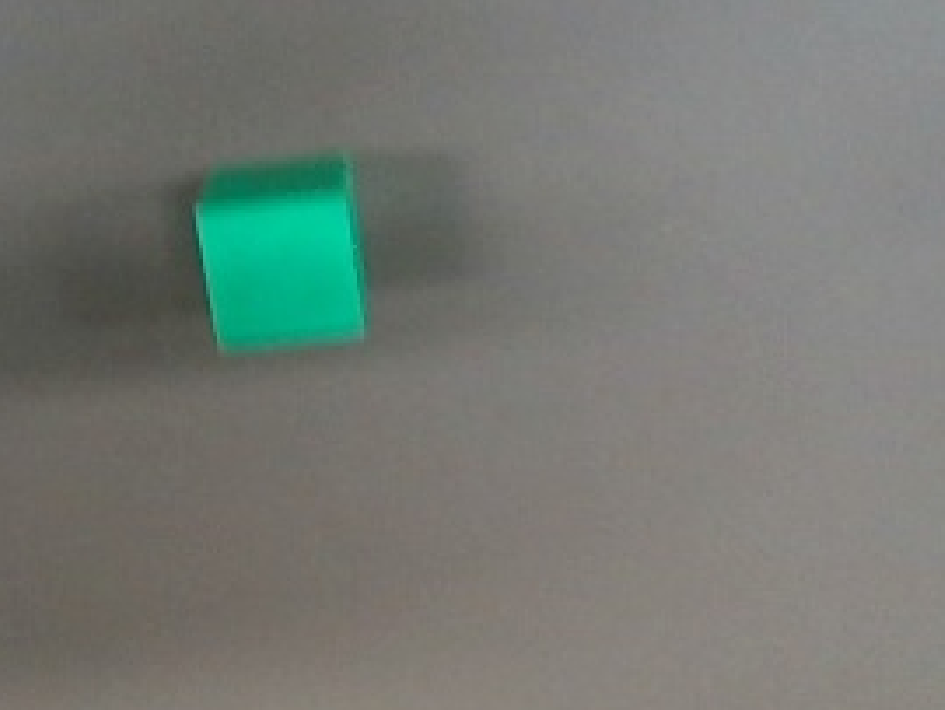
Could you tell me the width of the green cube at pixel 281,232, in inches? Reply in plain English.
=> 1.4 inches
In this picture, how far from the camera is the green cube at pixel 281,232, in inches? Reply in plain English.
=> It's 12.7 inches away.
